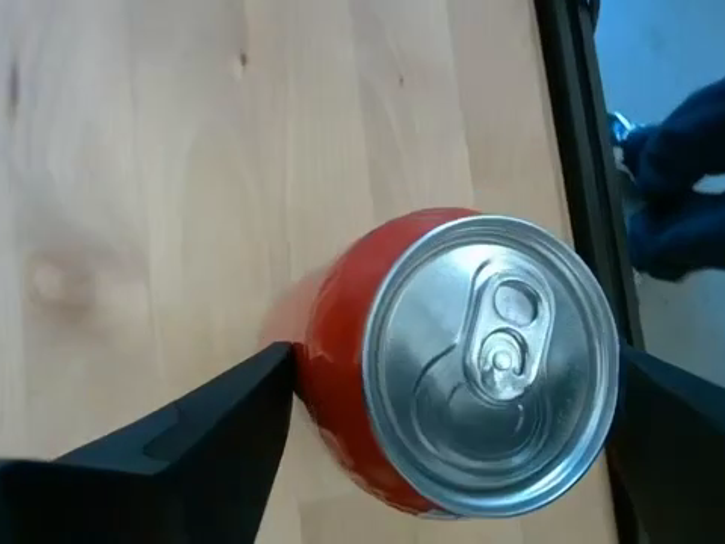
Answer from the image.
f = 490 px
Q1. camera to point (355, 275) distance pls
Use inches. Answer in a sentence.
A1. Point (355, 275) sits 3.5in from the camera.

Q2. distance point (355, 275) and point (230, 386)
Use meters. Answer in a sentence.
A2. The segment joining point (355, 275) and point (230, 386) has a length of 0.028m.

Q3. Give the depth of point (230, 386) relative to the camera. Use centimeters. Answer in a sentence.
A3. The camera sees point (230, 386) at a depth of 8.3cm.

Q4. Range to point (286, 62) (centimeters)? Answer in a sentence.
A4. Measured from the camera, point (286, 62) is 21.4cm away.

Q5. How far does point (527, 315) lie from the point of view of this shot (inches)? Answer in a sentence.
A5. From the viewpoint of this photo, point (527, 315) is 3.4in away.

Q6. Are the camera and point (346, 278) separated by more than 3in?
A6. Yes

